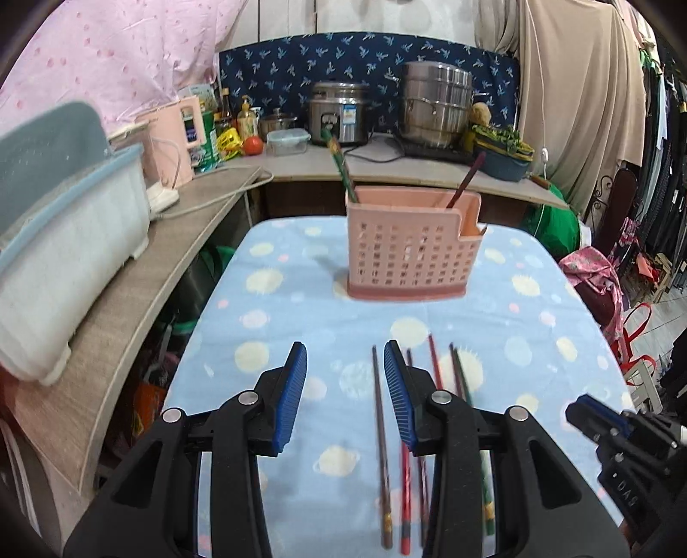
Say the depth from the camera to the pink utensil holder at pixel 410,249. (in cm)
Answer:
32.7
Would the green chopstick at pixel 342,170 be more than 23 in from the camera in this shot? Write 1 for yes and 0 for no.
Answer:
0
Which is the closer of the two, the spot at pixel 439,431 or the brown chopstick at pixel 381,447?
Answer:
spot at pixel 439,431
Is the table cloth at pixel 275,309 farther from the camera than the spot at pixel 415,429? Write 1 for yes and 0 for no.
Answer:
1
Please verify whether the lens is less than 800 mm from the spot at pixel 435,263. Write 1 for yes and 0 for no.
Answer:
1
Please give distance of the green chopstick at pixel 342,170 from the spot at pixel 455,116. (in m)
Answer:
0.721
